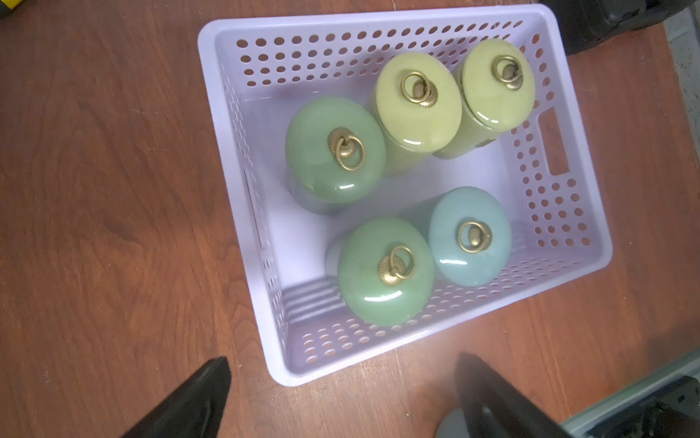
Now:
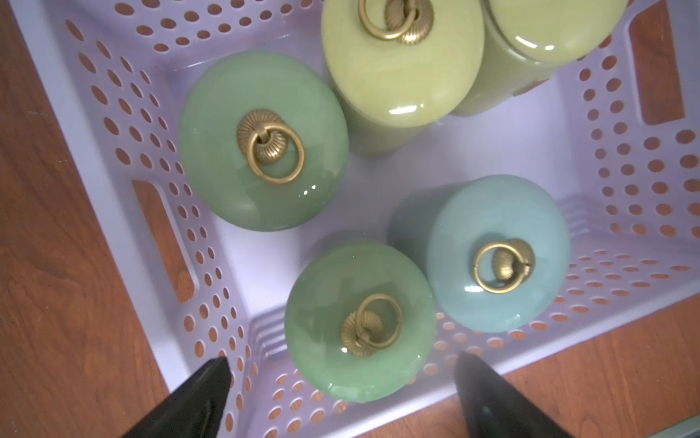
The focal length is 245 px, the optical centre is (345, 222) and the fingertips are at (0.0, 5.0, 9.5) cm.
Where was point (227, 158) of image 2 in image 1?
[321, 152]
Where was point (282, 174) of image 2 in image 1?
[351, 165]
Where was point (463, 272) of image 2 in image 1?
[451, 240]
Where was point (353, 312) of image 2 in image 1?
[387, 256]
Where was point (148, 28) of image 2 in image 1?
[251, 71]
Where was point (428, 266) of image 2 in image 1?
[429, 236]
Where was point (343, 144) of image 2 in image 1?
[383, 156]
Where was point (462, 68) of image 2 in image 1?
[449, 125]
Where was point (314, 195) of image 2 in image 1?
[365, 182]
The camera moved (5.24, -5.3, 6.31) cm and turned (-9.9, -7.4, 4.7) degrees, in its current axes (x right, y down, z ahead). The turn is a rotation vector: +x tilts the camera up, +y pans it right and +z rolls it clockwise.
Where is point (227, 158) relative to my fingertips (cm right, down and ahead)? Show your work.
Same point in image 1: (321, 152)
Lens distortion: small
Without the rotation = (321, 152) rotated by (9.9, 7.4, -4.7) degrees = (344, 105)
Parallax in x = 344 - 227 = 117 px
Pixels from centre = 344 - 345 = -1 px
Depth = (focal length * move right - pixels from centre * move ahead) / parallax = (245 * 5.24 - (-1) * 6.31) / 117 = (1283.8 - (-6.31)) / 117 = 1290.11 / 117 = 11.0 cm
Right of the camera: about -5.3 cm
Down from the camera: about -2.7 cm
From the fingertips = (right, down, depth) - fingertips = (-5.3, -2.7, 11.0) - (0.0, 5.0, 9.5) = (-5.3, -7.7, 1.5) cm
Between the fingers? no
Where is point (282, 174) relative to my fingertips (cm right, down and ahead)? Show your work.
Same point in image 1: (351, 165)
Lens distortion: small
Without the rotation = (351, 165) rotated by (9.9, 7.4, -4.7) degrees = (377, 115)
Parallax in x = 377 - 282 = 95 px
Pixels from centre = 377 - 345 = 32 px
Depth = (focal length * move right - pixels from centre * move ahead) / parallax = (245 * 5.24 - 32 * 6.31) / 95 = (1283.8 - 201.92) / 95 = 1081.88 / 95 = 11.4 cm
Right of the camera: about -3.0 cm
Down from the camera: about -2.1 cm
From the fingertips = (right, down, depth) - fingertips = (-3.0, -2.1, 11.4) - (0.0, 5.0, 9.5) = (-3.0, -7.1, 1.9) cm
Between the fingers? no
